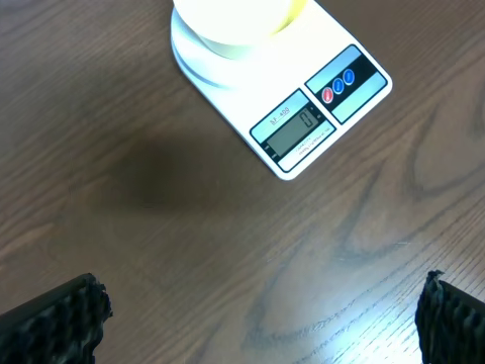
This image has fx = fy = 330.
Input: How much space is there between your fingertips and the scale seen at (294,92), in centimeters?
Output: Approximately 25.8 centimeters.
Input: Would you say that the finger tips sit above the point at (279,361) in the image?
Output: Yes.
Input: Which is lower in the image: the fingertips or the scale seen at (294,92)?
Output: The fingertips.
